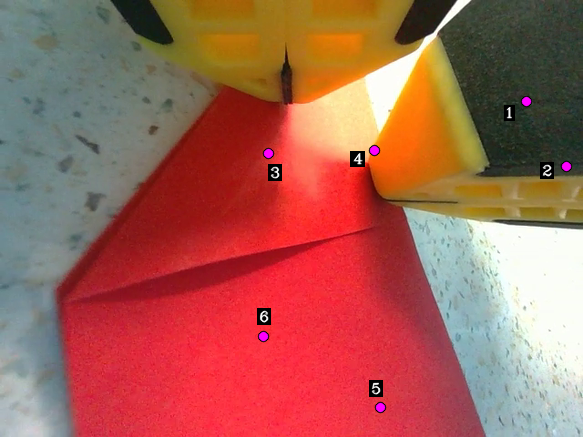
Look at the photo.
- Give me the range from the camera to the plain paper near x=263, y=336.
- approx. 70 mm
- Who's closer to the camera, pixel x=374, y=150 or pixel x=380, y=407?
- pixel x=380, y=407
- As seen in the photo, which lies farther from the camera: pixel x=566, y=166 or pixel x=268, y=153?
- pixel x=268, y=153
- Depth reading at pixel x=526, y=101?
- approx. 66 mm
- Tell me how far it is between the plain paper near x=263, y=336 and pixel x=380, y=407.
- approx. 37 mm
